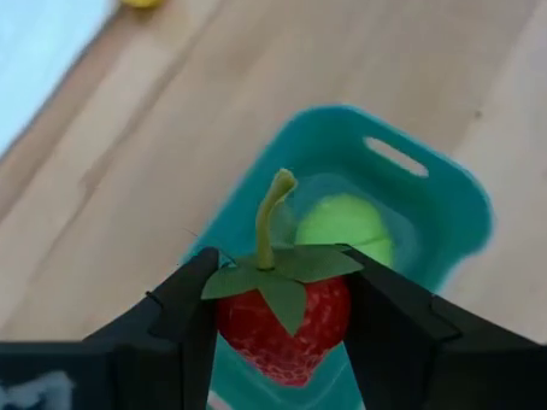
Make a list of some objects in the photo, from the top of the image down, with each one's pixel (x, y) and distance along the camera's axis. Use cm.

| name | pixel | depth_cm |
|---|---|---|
| green ball | [341, 218] | 20.0 |
| teal plastic bin | [434, 221] | 20.4 |

